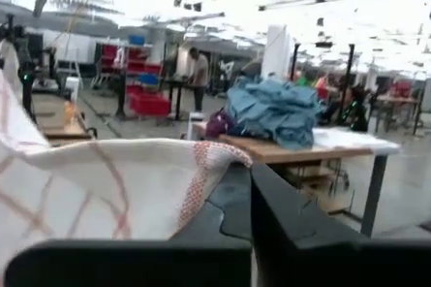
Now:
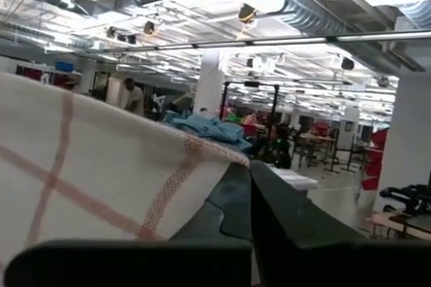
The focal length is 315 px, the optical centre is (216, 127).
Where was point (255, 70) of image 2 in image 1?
[326, 29]
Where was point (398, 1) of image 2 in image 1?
out of view
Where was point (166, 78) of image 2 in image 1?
[232, 44]
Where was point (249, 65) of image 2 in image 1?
[320, 24]
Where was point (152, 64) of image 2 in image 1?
[218, 31]
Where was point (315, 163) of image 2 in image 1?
[394, 127]
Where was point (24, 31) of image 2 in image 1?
[100, 9]
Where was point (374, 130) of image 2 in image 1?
out of view
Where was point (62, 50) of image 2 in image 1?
[133, 25]
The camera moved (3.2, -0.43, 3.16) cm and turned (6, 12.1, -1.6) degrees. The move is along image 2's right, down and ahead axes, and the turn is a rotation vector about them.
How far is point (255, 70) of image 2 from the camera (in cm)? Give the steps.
Same point in image 1: (326, 29)
Lens distortion: small
Without the rotation = (326, 29) rotated by (-6, -12.1, 1.6) degrees = (256, 70)
Parallax in x = 256 − 255 = 1 px, too small to triangulate
Depth by eye ≈ 530.8 cm
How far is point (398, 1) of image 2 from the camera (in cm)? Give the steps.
Same point in image 1: out of view, so can't triangulate
Depth by eye ≈ 276.7 cm
